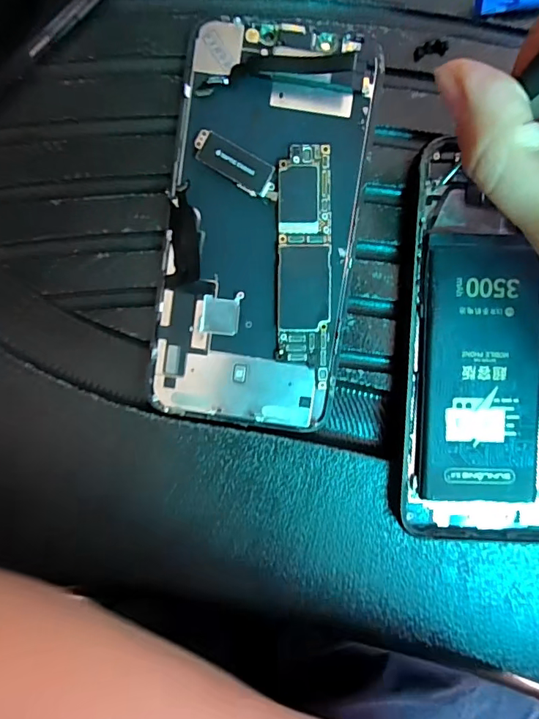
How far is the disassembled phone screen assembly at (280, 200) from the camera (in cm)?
18.1
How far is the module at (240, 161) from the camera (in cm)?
17.5
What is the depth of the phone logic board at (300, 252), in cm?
18.0
